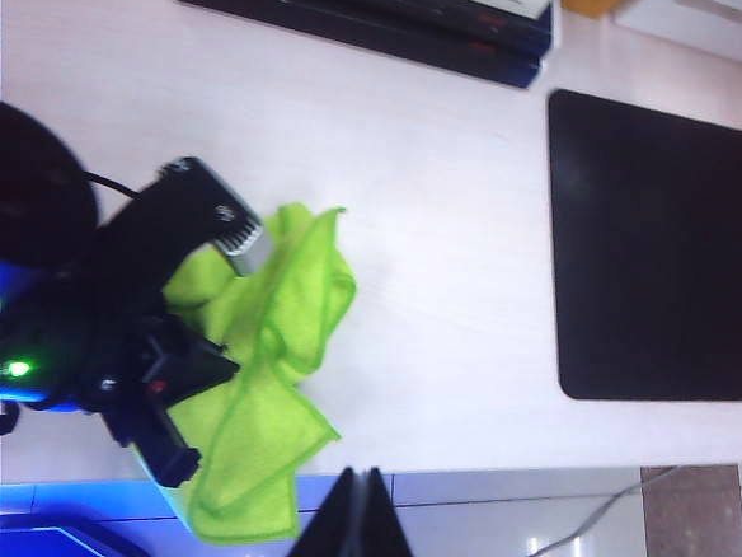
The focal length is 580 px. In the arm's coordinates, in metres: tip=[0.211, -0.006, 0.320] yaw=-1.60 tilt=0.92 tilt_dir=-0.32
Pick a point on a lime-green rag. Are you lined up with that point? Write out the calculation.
Lime-green rag: pixel (256, 429)
Spot straight below the gripper: (243, 446)
Gap right in the image ≈ 0.007 m
Gap up in the image ≈ 0.010 m
Image right, in the arm's axes = (cos(yaw), sin(yaw)) = (cos(-1.60), sin(-1.60)) = (-0.029, -1.000)
Image up, in the arm's axes = (-sin(yaw), cos(yaw)) = (1.000, -0.029)
Move = gap right × image right + gap up × image up = 0.007 × (-0.029, -1.000) + 0.010 × (1.000, -0.029) = (0.010, -0.007) m
New position = tip + move = (0.211, -0.006) + (0.010, -0.007) = (0.221, -0.013) m
Length of the move = √(0.010² + (-0.007)²) = 0.012 m
Lined up (within 0.02 m)? 0.012 < 0.02, so yes
